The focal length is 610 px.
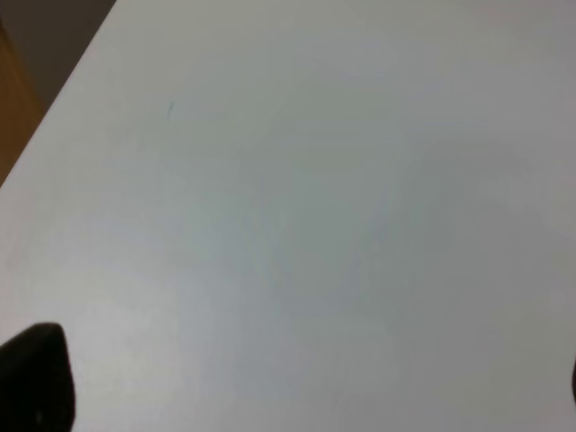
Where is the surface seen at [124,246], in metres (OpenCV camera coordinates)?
(-0.104, 0.019, 0.392)

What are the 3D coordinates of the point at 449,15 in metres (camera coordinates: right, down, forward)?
(0.135, -0.167, 0.513)

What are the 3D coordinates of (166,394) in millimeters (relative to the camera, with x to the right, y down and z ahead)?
(-68, 99, 348)

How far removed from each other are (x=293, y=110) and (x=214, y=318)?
168 mm

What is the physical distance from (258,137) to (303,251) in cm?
9.6

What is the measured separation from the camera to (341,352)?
0.36 metres

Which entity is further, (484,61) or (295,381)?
(484,61)

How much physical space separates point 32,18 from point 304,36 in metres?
0.63

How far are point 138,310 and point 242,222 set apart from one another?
8.6 cm

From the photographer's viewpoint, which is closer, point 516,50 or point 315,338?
point 315,338

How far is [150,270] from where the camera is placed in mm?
385

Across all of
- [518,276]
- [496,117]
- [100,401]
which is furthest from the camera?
[496,117]

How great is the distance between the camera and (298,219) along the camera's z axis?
0.41 m

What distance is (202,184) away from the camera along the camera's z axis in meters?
0.42

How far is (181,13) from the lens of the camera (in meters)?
0.50

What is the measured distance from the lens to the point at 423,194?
0.42 meters

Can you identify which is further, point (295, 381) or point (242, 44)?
point (242, 44)

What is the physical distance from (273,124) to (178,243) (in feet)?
0.38

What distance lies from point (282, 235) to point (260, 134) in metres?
0.08

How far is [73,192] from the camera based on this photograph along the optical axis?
0.41 metres

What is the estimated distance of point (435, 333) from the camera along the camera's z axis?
14.69 inches

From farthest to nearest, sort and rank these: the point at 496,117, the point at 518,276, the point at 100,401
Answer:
the point at 496,117 > the point at 518,276 > the point at 100,401

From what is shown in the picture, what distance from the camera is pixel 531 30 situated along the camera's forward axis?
1.665 feet
